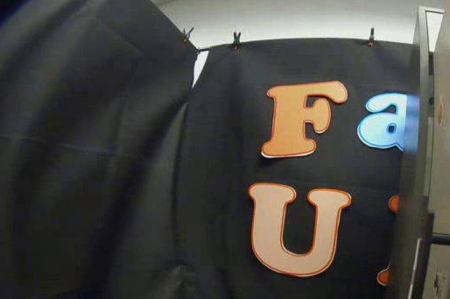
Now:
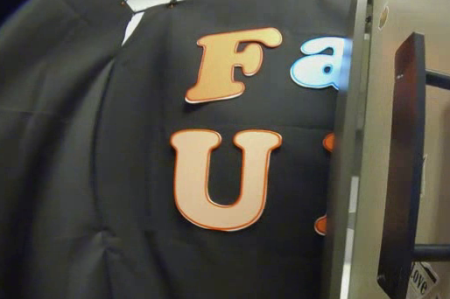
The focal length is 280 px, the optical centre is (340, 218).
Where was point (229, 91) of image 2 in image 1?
[302, 148]
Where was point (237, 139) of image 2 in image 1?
[311, 196]
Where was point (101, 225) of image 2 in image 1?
[180, 261]
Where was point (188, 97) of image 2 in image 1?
[264, 151]
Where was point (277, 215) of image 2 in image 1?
[345, 266]
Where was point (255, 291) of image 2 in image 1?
out of view
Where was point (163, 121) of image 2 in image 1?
[239, 168]
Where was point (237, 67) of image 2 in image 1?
[308, 124]
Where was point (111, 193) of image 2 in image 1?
[189, 233]
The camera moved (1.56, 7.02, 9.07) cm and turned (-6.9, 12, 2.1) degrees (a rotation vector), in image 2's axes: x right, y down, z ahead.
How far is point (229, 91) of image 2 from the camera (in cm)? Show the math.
Same point in image 1: (302, 148)
Lens distortion: too large to triangulate
Estimated depth ≈ 67.9 cm
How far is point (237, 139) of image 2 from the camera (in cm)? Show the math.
Same point in image 1: (311, 196)
Lens distortion: too large to triangulate
Estimated depth ≈ 69.3 cm
